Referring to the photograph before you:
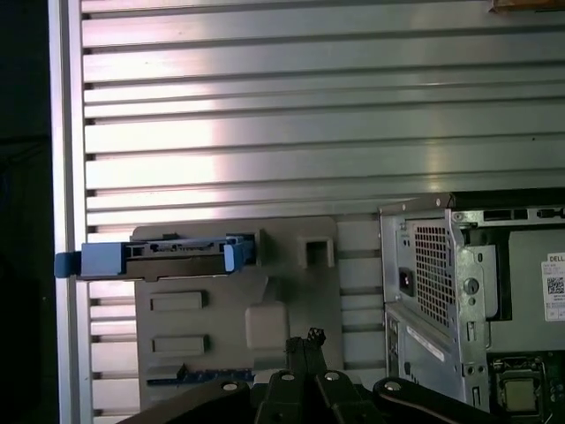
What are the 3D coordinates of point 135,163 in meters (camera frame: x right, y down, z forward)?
(-0.160, -0.058, 0.384)

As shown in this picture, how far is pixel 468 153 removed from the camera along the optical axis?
378 millimetres

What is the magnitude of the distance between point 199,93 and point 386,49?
0.21 metres

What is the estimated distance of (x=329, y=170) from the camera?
379 millimetres

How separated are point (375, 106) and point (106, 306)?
0.37m

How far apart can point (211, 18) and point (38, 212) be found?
3.709ft

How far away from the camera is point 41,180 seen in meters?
1.20

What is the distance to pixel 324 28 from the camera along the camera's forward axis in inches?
15.03

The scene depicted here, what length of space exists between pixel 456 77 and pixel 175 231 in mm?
350

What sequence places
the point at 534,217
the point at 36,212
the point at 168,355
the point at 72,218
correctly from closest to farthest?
the point at 534,217
the point at 168,355
the point at 72,218
the point at 36,212

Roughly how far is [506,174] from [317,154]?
0.21m

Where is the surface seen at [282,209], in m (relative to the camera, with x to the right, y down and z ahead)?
(0.002, -0.008, 0.379)

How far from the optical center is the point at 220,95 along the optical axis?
15.08 inches

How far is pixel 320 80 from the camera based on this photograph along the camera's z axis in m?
0.38

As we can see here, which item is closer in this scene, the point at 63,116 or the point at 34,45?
the point at 63,116

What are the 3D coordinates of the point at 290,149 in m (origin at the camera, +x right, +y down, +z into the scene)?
(0.010, -0.073, 0.380)

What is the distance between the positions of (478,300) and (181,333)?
0.932 feet

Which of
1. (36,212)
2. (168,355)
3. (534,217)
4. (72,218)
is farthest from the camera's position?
(36,212)

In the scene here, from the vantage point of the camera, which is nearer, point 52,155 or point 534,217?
point 534,217

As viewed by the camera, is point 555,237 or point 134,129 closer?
point 555,237

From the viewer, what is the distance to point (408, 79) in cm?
38.0

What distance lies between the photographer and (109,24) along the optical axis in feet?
1.27

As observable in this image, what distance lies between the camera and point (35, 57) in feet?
4.01
